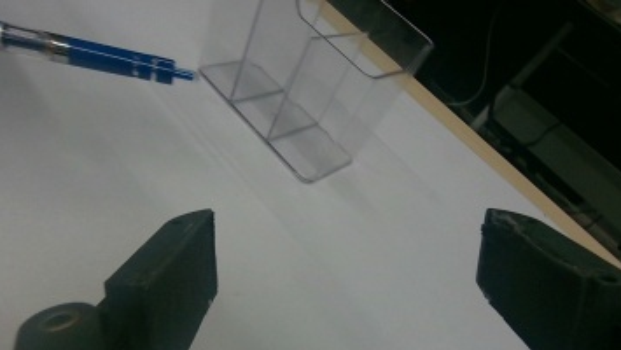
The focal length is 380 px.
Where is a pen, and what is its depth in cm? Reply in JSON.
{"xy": [74, 48], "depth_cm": 15.9}
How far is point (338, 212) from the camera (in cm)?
25.0
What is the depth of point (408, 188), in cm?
30.0
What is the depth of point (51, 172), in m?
0.185
